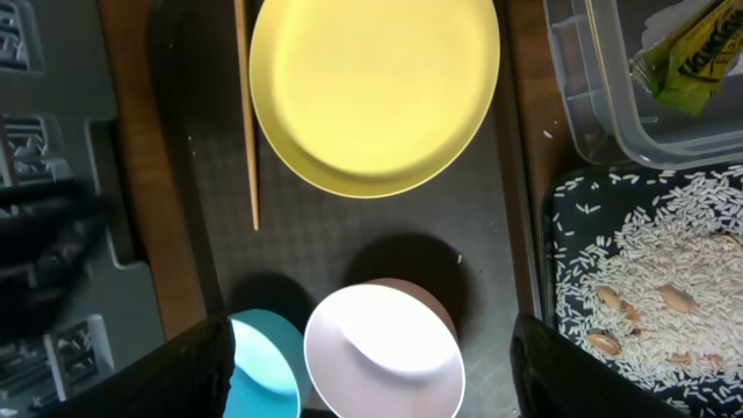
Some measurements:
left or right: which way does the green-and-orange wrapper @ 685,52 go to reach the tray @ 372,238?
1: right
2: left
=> 2
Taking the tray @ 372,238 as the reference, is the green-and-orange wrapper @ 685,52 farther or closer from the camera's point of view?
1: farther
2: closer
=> 2
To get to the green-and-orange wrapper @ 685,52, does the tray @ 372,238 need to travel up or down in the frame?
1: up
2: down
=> 1
